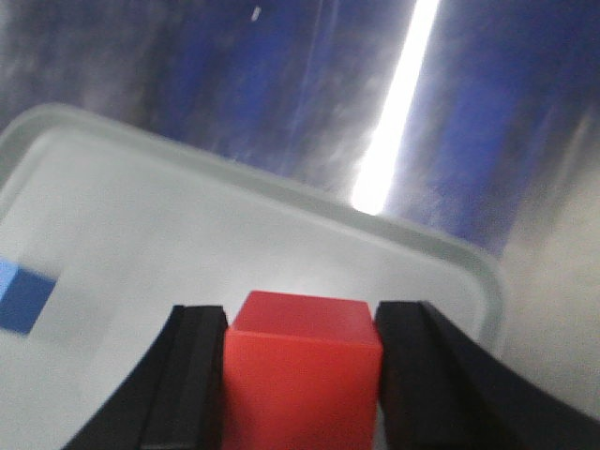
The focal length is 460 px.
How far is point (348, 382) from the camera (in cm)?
9.9
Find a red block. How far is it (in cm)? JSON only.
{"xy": [302, 370], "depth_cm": 9.8}
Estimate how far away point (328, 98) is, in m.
0.330
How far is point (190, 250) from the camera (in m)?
0.300
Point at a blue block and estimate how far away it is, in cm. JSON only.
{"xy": [23, 298], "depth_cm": 28.6}
